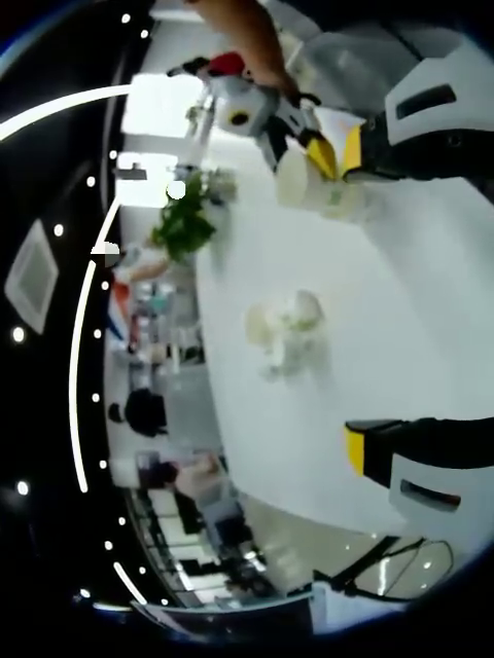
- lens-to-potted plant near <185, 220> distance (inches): 29.3
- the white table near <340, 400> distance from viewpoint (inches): 12.6
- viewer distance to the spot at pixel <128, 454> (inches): 131.0
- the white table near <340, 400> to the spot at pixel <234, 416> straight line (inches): 22.7
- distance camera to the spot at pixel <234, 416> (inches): 30.6
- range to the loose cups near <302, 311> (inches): 14.3
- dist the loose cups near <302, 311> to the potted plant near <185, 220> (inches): 23.7
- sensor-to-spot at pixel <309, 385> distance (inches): 15.6
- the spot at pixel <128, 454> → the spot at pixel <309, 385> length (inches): 199.1
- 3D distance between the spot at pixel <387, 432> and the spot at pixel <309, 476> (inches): 17.1
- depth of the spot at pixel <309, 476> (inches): 14.2
